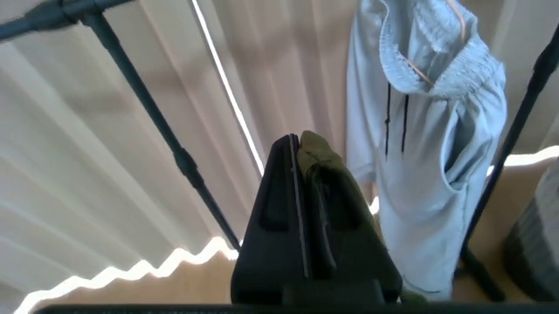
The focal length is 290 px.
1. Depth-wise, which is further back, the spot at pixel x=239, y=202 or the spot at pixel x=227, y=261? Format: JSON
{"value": "spot at pixel x=227, y=261"}
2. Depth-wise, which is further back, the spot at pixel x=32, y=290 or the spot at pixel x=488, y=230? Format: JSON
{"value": "spot at pixel x=32, y=290"}
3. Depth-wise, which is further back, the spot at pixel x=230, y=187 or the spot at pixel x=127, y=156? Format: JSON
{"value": "spot at pixel x=230, y=187"}
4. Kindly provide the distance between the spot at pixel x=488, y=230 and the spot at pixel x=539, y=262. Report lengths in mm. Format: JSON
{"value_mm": 250}
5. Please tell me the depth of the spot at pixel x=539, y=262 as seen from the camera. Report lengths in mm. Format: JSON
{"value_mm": 811}
